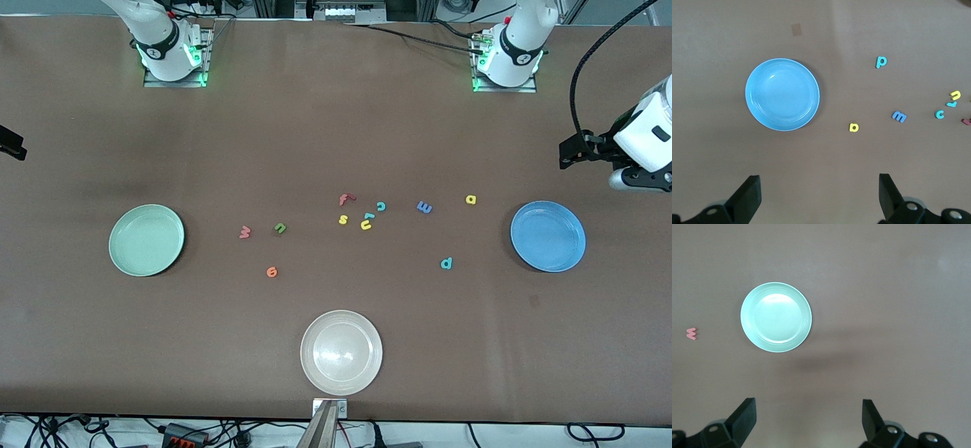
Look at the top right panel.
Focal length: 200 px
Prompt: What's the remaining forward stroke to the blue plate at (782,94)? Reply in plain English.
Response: Along the tool axis, the blue plate at (782,94) sits beyond the tool tip by 39.2 cm.

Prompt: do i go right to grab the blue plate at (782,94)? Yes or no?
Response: no

